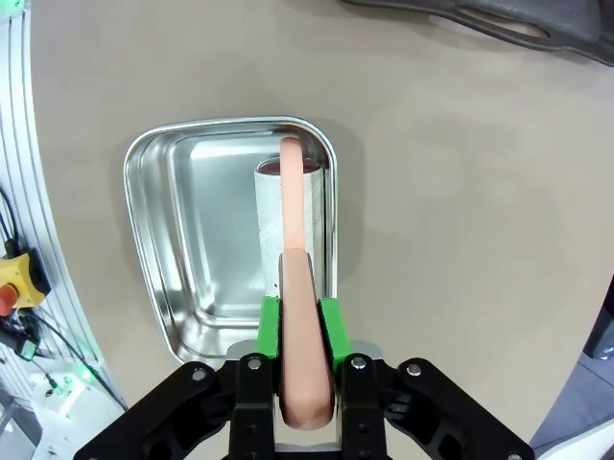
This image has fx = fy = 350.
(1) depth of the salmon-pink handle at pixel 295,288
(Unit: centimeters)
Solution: That's 14.8 cm.
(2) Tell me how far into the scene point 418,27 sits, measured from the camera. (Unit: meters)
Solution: About 0.206 m from the camera.
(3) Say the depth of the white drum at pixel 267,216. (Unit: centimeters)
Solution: Close to 20.9 cm.
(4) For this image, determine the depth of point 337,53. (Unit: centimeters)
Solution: It's 21.5 cm away.
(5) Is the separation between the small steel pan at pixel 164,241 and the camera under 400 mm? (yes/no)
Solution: yes
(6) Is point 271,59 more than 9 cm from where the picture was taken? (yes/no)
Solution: yes
